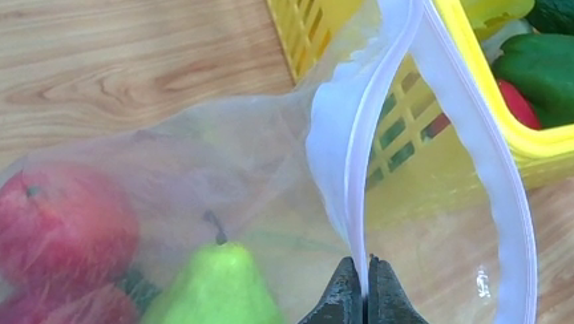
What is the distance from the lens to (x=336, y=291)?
117 mm

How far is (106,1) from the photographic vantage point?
1.590 ft

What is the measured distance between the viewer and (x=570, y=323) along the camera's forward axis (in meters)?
0.476

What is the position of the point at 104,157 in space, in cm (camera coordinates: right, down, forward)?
(-12.2, -0.2, 41.2)

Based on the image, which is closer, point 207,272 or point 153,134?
point 207,272

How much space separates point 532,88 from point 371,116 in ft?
1.011

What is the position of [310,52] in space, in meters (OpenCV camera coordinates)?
(0.019, -0.081, 0.435)

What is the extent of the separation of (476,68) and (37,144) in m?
0.314

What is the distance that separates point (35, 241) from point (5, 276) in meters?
0.029

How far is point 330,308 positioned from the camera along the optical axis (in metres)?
0.106

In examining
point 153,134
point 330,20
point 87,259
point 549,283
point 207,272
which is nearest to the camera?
point 207,272

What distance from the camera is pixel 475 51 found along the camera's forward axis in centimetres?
23.7

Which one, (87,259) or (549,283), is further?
(549,283)

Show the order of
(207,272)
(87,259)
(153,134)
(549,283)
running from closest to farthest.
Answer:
(207,272)
(87,259)
(153,134)
(549,283)

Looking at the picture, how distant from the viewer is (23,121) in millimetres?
428

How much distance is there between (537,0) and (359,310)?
1.367ft

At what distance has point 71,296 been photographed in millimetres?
311

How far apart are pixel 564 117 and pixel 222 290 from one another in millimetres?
281

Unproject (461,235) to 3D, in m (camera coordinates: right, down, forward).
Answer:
(0.152, 0.064, 0.483)

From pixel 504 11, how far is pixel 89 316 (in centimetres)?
34.3

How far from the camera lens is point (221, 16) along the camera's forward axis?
50.8cm

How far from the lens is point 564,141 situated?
23.1 centimetres

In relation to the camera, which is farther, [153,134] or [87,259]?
[153,134]
